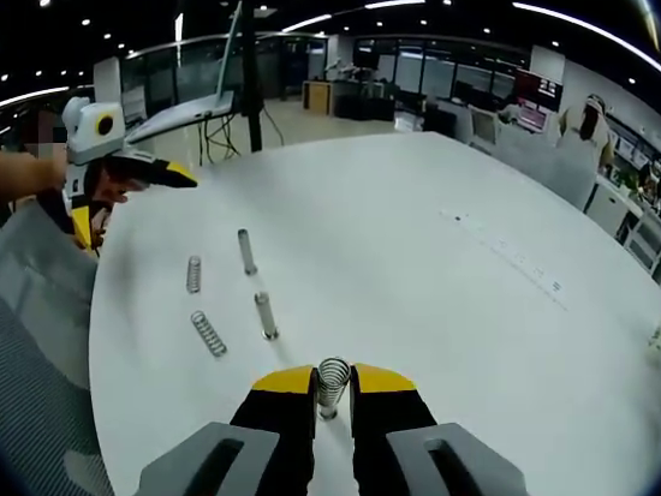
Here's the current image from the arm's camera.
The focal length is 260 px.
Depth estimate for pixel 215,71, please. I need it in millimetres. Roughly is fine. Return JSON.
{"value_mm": 3899}
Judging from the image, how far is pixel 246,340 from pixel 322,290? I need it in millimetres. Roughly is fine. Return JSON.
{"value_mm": 98}
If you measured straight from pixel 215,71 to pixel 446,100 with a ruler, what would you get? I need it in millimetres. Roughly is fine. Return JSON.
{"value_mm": 4566}
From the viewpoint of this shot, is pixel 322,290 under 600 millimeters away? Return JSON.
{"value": true}
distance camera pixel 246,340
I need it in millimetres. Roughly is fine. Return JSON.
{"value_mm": 220}
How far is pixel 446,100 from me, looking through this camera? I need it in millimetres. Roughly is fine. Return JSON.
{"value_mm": 3768}
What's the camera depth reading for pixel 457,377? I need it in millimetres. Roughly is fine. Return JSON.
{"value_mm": 192}
